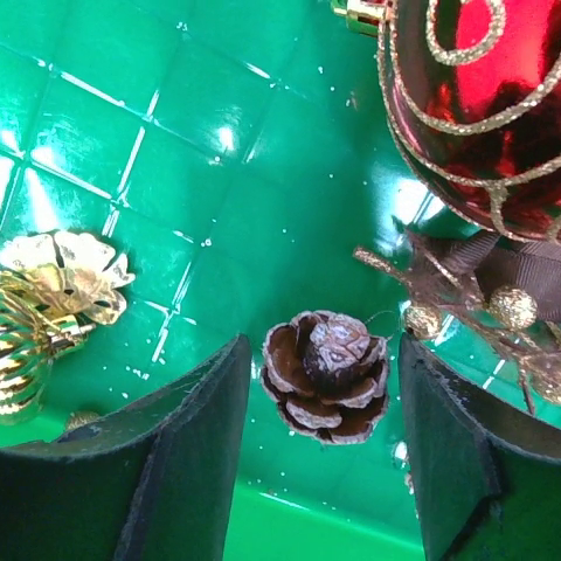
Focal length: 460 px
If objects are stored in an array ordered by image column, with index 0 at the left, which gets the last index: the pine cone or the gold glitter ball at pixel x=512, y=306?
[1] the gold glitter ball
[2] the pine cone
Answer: 1
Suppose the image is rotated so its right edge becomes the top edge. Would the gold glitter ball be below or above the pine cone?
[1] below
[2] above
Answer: 2
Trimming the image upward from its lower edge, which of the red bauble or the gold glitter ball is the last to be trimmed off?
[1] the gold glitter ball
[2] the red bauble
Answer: 2
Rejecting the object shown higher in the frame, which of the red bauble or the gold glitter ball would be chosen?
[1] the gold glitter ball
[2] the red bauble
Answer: 1
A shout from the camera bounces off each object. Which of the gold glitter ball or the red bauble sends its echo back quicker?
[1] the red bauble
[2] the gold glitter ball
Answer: 1
